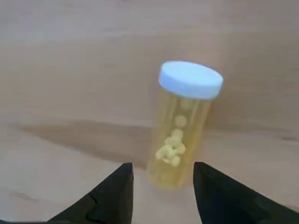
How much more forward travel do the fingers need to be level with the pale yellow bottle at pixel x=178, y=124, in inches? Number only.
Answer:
0.7
